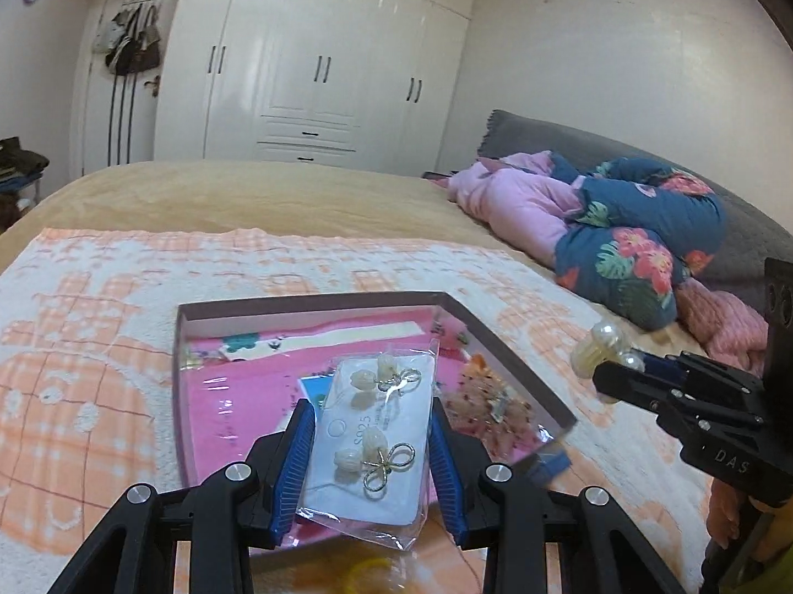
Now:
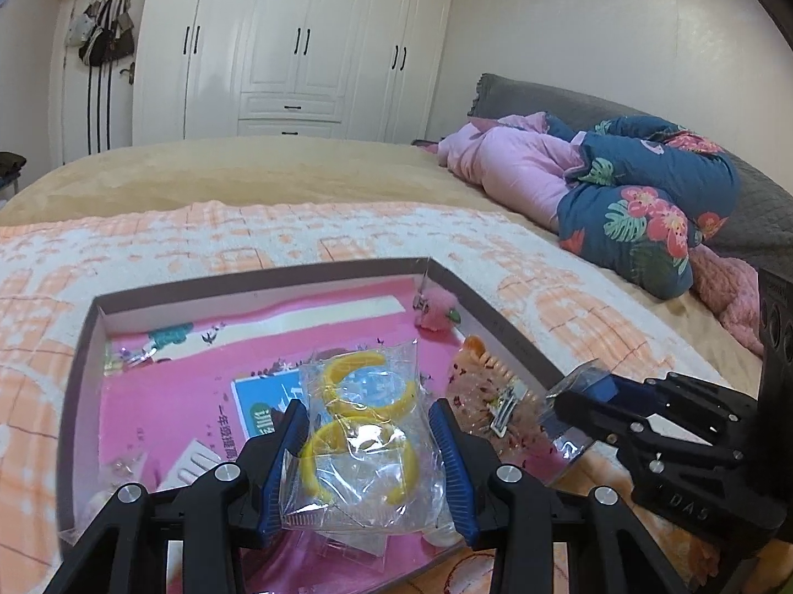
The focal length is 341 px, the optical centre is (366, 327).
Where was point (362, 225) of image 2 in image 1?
[385, 260]
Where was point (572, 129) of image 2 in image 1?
[575, 168]
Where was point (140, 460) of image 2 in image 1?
[230, 433]
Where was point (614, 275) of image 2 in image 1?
[604, 309]
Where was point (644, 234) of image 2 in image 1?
[631, 272]
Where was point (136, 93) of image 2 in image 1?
[159, 107]
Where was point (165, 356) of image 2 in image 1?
[239, 357]
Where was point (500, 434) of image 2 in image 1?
[498, 420]
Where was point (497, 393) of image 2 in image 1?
[495, 394]
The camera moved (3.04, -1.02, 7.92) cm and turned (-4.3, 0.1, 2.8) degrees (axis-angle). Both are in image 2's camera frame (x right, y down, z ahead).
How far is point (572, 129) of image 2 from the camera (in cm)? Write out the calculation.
Same point in image 1: (575, 168)
Lens distortion: too large to triangulate
Estimated depth ≈ 118.9 cm
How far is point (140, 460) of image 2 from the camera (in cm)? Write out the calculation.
Same point in image 1: (230, 433)
Lens distortion: too large to triangulate
Estimated depth ≈ 14.6 cm
